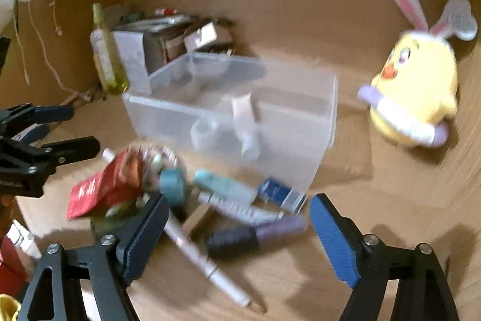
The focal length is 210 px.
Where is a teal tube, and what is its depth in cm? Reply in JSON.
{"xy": [221, 182], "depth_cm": 22.1}
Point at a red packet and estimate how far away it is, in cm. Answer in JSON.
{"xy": [98, 189], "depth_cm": 19.6}
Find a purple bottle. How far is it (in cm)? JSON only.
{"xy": [259, 235], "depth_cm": 16.3}
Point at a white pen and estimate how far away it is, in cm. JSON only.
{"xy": [208, 267], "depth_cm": 14.7}
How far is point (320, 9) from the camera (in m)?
0.306
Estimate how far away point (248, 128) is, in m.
0.198
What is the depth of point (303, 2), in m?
0.312
